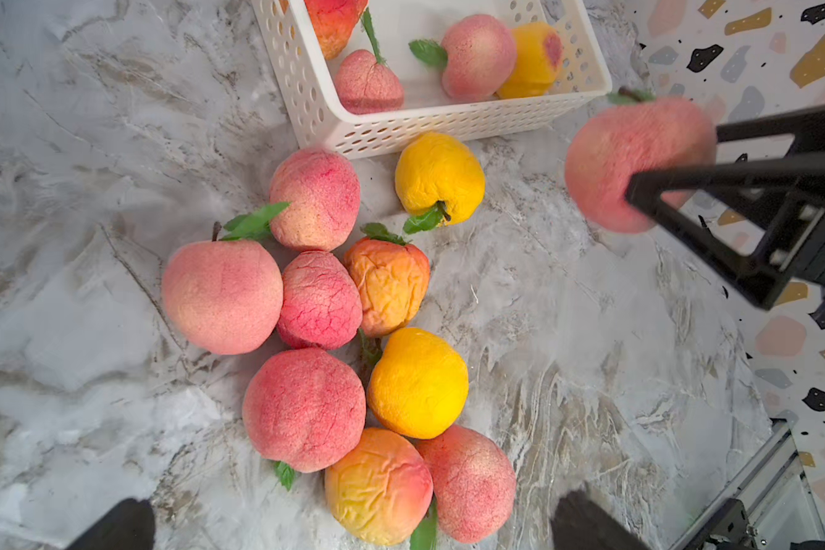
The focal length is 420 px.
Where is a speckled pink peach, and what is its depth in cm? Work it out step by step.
Pixel: (317, 182)
Edge pixels: (269, 199), (359, 199)
Apparent size = 359 - 269 = 90 px
True size ≈ 6.0 cm
Distance = focal length × true size / apparent size = 420 × 6.0 / 90 = 28.0 cm
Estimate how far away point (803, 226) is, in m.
0.178
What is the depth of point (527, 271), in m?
0.435
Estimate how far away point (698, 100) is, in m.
0.647
